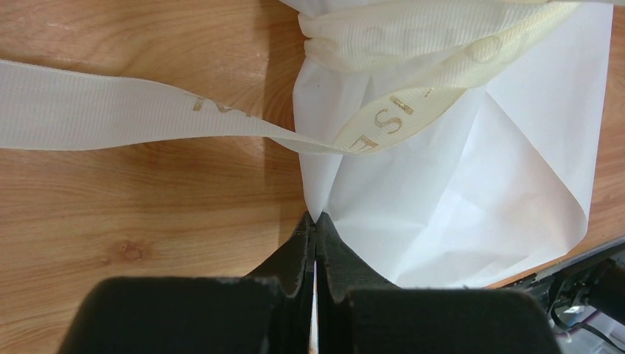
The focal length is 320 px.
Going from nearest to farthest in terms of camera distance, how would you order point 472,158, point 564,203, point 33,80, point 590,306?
1. point 33,80
2. point 472,158
3. point 564,203
4. point 590,306

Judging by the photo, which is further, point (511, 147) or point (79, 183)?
point (511, 147)

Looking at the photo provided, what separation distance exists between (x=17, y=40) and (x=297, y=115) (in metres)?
0.087

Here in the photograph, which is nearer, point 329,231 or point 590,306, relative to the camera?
point 329,231

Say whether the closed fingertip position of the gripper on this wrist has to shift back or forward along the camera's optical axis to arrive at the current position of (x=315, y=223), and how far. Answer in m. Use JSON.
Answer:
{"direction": "back", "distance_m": 0.021}

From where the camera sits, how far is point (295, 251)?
0.315 feet

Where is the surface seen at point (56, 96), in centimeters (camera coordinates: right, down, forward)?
(-7.9, -2.5, 9.4)

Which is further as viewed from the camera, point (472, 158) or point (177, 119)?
point (472, 158)

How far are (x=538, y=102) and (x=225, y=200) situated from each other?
221mm

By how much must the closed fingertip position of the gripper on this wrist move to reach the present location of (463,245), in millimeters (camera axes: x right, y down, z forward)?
(113, 33, 93)

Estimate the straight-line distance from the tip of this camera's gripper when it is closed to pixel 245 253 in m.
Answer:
0.037

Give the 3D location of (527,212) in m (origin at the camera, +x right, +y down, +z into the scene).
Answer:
(0.177, 0.027, 0.267)

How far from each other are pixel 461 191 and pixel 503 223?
0.075 m

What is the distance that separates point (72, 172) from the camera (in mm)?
105

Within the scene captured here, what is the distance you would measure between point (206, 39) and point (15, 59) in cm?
5.3

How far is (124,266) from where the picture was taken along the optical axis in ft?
0.412

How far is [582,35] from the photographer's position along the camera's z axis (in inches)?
8.49

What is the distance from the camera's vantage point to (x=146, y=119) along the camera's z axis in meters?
0.107

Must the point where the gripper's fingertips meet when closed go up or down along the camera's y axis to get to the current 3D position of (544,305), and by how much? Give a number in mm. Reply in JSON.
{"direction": "down", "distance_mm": 135}

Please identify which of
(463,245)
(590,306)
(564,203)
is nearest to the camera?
(463,245)

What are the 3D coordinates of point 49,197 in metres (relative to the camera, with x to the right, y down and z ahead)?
(-0.090, 0.006, 0.105)

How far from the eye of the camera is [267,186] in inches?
5.62

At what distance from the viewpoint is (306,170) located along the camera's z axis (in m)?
0.136

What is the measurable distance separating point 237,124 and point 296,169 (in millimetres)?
38

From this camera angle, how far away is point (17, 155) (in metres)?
0.097

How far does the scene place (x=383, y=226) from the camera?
172 mm

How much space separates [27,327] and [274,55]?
0.137 m
